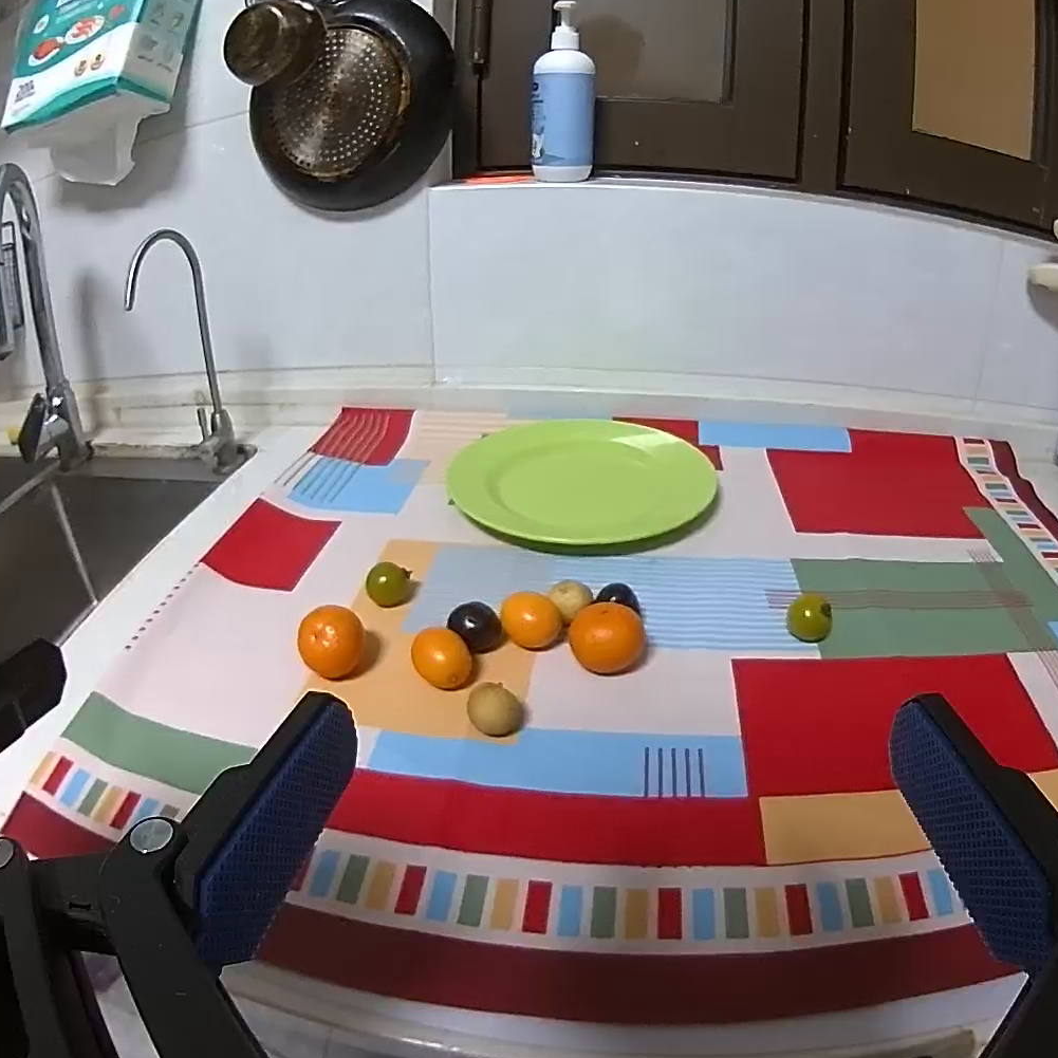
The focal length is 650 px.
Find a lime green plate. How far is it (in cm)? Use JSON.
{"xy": [580, 484], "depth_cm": 54.4}
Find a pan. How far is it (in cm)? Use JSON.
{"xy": [346, 135], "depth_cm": 49.5}
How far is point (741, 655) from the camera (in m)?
0.37
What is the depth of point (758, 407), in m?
0.65
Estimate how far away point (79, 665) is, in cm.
30.3
